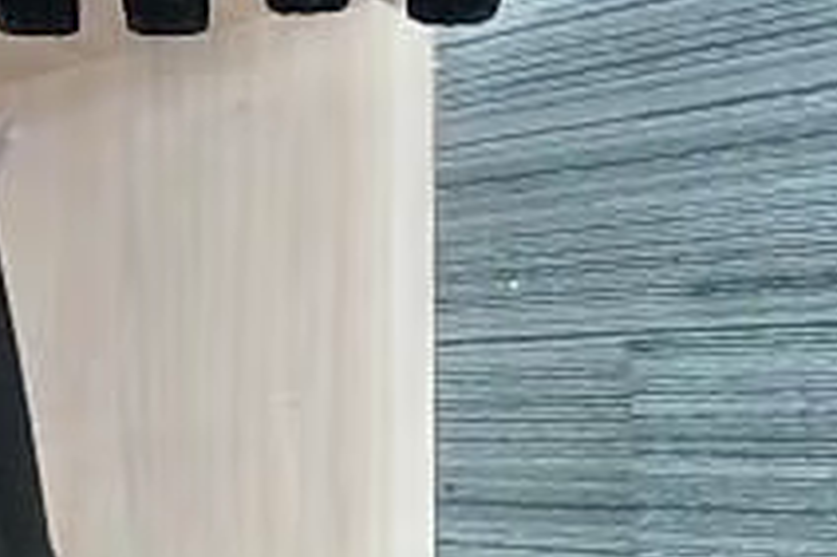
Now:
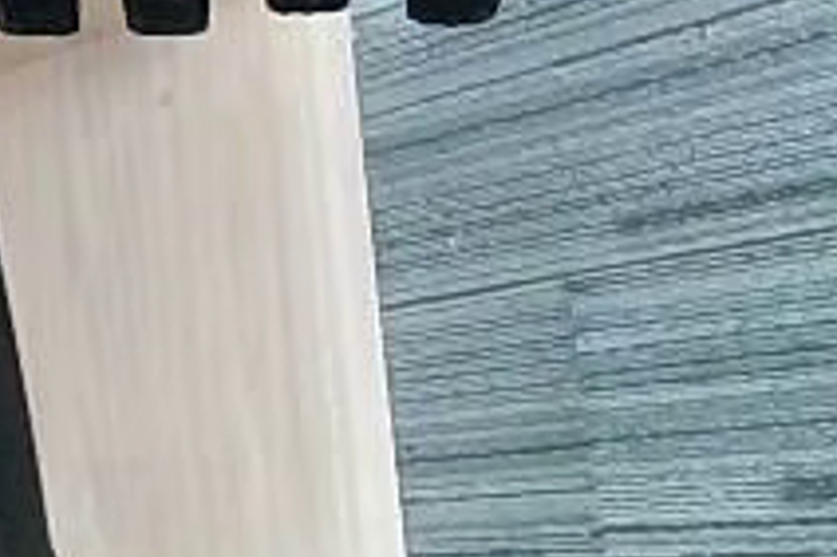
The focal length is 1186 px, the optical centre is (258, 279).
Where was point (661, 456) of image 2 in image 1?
[709, 530]
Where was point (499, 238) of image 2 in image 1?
[564, 287]
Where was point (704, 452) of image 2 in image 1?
[754, 532]
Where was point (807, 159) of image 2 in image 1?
out of view
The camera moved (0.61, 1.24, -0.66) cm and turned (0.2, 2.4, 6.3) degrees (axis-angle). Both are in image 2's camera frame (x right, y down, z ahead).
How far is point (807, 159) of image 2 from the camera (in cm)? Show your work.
Match in image 1: out of view, so can't triangulate
Estimated depth ≈ 58.7 cm
